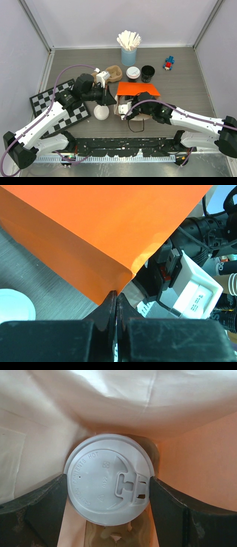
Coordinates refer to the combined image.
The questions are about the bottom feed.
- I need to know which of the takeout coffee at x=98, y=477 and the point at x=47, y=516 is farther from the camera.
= takeout coffee at x=98, y=477
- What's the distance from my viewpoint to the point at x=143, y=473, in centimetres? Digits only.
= 14.2
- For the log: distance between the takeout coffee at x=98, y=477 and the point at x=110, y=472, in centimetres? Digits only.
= 1.1
